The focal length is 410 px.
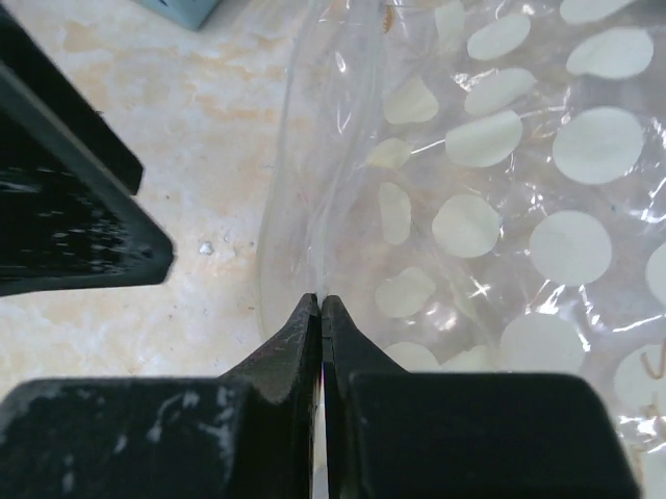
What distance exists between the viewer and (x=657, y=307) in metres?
0.204

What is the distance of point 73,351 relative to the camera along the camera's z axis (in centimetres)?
24.7

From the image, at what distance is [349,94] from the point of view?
257mm

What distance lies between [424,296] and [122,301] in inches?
7.15

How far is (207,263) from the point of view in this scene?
247 mm

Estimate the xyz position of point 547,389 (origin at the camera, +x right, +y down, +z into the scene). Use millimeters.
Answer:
(19, 12, 36)

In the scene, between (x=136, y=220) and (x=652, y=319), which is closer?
(x=136, y=220)

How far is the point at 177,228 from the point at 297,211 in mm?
77

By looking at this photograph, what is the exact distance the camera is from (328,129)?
0.255 meters

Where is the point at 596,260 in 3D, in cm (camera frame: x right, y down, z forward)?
(13.8, 0.4, 21.0)

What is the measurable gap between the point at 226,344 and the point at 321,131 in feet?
0.464

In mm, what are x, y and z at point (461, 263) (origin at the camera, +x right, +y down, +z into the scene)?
(69, 6, 219)

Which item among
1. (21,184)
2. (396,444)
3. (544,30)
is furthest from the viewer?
(544,30)

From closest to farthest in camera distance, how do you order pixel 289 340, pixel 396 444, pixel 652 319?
pixel 396 444, pixel 289 340, pixel 652 319

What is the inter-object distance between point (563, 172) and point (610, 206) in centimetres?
3.0

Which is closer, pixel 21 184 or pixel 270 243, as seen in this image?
pixel 21 184

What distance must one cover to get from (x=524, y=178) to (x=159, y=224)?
0.220 m

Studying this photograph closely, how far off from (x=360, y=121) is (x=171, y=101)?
133 millimetres

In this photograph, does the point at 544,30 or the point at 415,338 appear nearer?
the point at 415,338

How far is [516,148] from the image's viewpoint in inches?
8.96

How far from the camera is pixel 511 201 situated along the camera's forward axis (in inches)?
8.78

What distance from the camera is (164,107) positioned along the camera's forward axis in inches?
10.91

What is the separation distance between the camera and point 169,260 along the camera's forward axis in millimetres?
100
